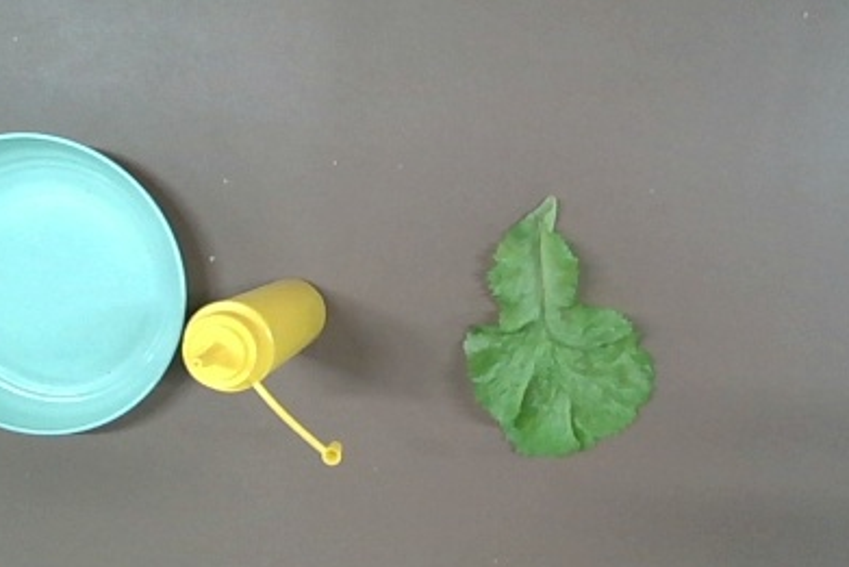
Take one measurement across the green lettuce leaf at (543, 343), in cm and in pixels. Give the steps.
Real size ≈ 14.0 cm
Edges: (494, 263), (602, 438)
Size in pixels = √((602 − 494)² + (438 − 263)²) = 206 px
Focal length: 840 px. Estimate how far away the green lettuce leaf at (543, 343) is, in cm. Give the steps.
Depth = focal length × real size / size in pixels = 840 × 14.0 / 206 = 57.1 cm
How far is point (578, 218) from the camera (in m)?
0.555
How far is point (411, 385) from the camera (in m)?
0.576
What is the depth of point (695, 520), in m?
0.585
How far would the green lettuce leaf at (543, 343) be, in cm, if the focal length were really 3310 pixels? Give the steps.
Depth = focal length × real size / size in pixels = 3310 × 14.0 / 206 = 225.0 cm
